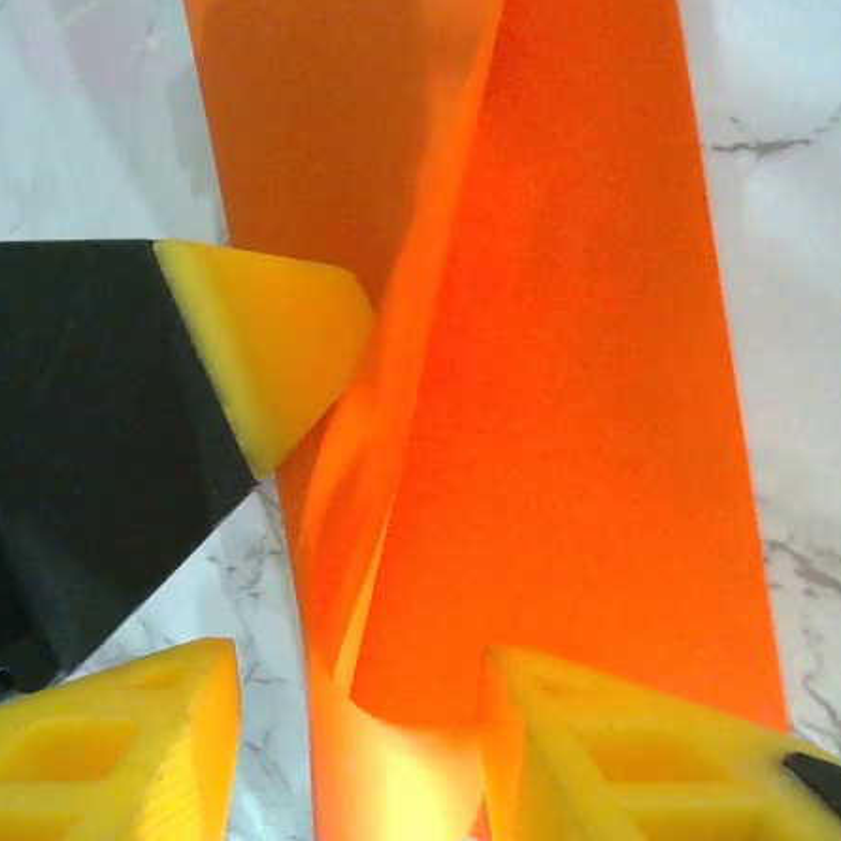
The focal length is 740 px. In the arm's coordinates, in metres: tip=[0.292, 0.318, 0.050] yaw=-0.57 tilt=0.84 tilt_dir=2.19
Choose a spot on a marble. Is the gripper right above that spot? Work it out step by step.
Marble: at (57, 123)
Going straight down, the gripper lands at: (528, 597)
Error right in the image ~ -0.164 m
Error up in the image ~ 0.096 m
Image right, in the arm's axes = (cos(yaw), sin(yaw)) = (cos(-0.57), sin(-0.57)) = (0.842, -0.540)
Image up, in the arm's axes = (-sin(yaw), cos(yaw)) = (0.540, 0.842)
Move = error right * image right + error up * image up = -0.164 * (0.842, -0.540) + 0.096 * (0.540, 0.842) = (-0.086, 0.169) m
Goal = tip + move = (0.292, 0.318) + (-0.086, 0.169) = (0.206, 0.487) m
Length of the move = sqrt((-0.086)**2 + 0.169**2) = 0.190 m
Lined up (within 0.02 m)? 0.190 >= 0.02, so no
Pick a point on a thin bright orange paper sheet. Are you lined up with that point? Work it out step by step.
Thin bright orange paper sheet: at (451, 115)
Going straight down, the gripper lands at: (528, 597)
Error right in the image ~ -0.016 m
Error up in the image ~ 0.075 m
Image right, in the arm's axes = (cos(yaw), sin(yaw)) = (cos(-0.57), sin(-0.57)) = (0.842, -0.540)
Image up, in the arm's axes = (-sin(yaw), cos(yaw)) = (0.540, 0.842)
Move = error right * image right + error up * image up = -0.016 * (0.842, -0.540) + 0.075 * (0.540, 0.842) = (0.027, 0.072) m
Goal = tip + move = (0.292, 0.318) + (0.027, 0.072) = (0.319, 0.390) m
Length of the move = sqrt(0.027**2 + 0.072**2) = 0.077 m
Lined up (within 0.02 m)? 0.077 >= 0.02, so no
